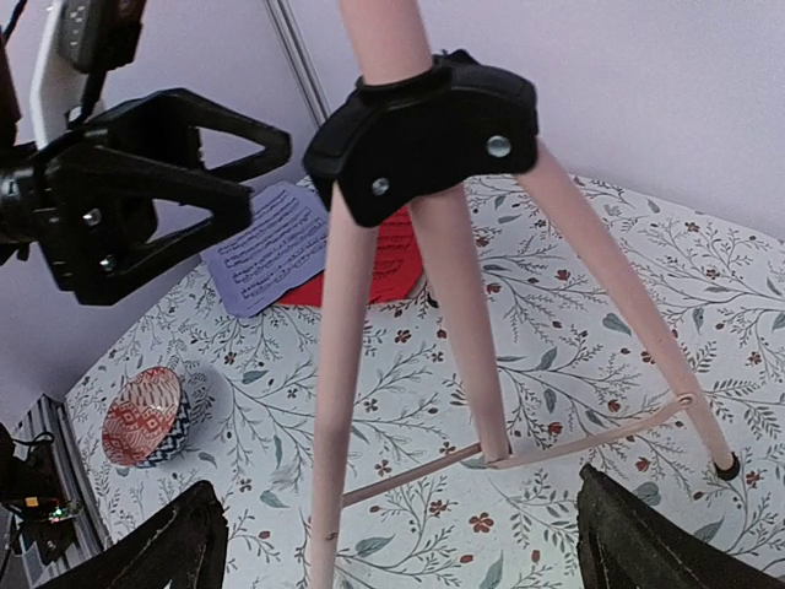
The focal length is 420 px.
Would swinging the camera right bring the tripod leg at (548, 184) closer to the middle of the image? Answer: yes
If a tool sits on the left side of the tripod leg at (548, 184) in the camera's view and pushes it sideways, will the tripod leg at (548, 184) move away from the gripper? Answer: yes
Assuming identical actual sizes, which would cover fewer pixels: the tripod leg at (548, 184) or the red page at (399, 263)? Answer: the red page
